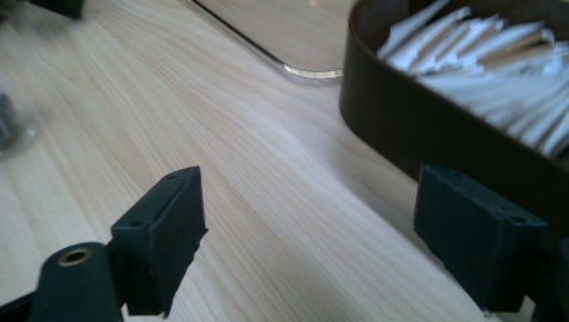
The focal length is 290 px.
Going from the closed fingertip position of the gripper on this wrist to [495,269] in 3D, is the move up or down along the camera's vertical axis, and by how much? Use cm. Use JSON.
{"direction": "down", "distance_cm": 1.8}

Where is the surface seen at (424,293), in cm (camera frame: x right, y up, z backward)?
(6.7, -6.3, -13.7)

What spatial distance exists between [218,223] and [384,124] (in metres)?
0.11

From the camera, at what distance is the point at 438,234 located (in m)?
0.09

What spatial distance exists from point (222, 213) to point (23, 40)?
0.28 metres

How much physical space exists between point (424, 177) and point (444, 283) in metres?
0.08

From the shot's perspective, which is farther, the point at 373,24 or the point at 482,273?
the point at 373,24

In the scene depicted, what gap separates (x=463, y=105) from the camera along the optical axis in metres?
0.13

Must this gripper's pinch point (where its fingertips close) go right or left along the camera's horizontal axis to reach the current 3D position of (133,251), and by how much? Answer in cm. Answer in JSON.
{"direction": "left", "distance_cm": 4.1}

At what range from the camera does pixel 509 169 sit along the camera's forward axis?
0.12 meters

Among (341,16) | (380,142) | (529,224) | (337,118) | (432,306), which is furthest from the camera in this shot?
(341,16)

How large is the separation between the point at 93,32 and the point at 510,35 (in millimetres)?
335

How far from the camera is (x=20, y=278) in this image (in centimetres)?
15.4

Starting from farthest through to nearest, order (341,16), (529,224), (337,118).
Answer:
(341,16), (337,118), (529,224)

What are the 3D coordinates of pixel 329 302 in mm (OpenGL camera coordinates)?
(22, -68, -138)

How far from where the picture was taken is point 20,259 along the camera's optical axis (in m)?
0.16

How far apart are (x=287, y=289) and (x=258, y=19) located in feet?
0.75

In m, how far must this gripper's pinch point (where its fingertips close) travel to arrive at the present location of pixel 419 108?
0.06

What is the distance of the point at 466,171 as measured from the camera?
133 millimetres

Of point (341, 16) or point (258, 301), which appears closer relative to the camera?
point (258, 301)

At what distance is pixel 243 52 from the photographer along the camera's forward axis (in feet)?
0.79

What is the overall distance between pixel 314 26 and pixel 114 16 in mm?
197

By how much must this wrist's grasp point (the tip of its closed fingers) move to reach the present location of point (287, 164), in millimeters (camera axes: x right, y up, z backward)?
(-6, 4, -68)

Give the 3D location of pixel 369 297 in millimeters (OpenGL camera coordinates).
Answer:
(41, -65, -138)

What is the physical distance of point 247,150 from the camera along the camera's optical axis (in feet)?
0.62

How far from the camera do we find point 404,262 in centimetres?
14.5

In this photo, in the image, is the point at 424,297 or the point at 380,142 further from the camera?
the point at 380,142
